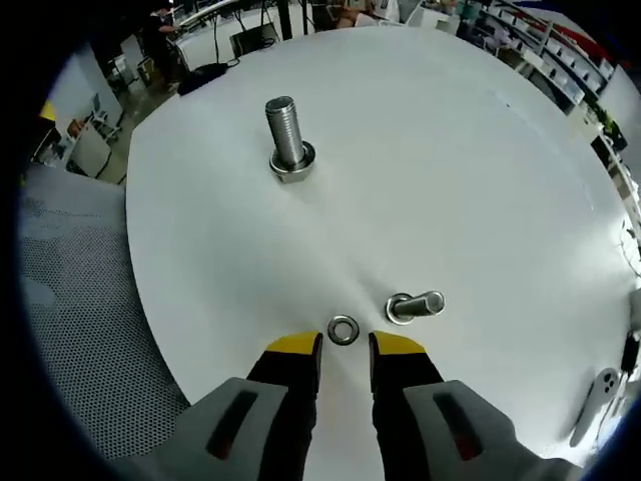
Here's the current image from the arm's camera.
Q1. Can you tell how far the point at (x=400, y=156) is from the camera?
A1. 17.7 cm

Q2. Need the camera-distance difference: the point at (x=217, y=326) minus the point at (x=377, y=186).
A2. -3.9 cm

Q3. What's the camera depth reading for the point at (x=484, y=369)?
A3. 11.0 cm

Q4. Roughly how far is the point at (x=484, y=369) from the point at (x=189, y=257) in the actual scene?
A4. 25.1 cm

